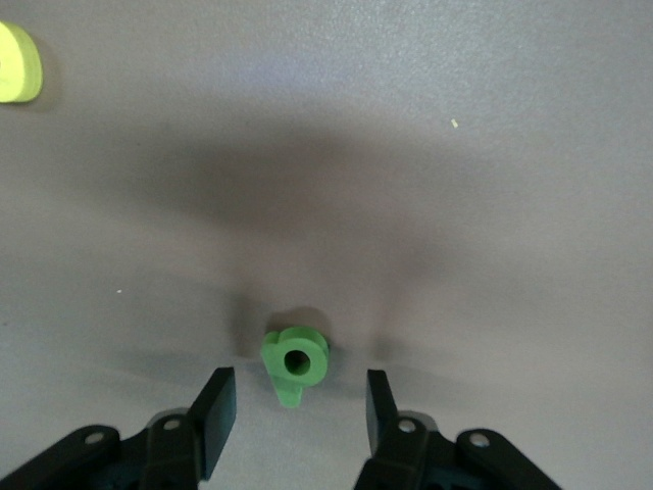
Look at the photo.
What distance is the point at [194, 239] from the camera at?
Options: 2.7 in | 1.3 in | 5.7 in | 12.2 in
5.7 in
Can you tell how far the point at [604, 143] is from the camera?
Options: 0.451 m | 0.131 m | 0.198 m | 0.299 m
0.131 m
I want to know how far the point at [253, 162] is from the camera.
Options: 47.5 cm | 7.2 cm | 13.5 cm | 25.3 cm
13.5 cm
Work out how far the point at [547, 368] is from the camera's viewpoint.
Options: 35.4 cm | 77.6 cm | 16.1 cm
16.1 cm
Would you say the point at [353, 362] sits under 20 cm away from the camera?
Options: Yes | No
Yes
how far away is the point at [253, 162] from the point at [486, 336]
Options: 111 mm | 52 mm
111 mm
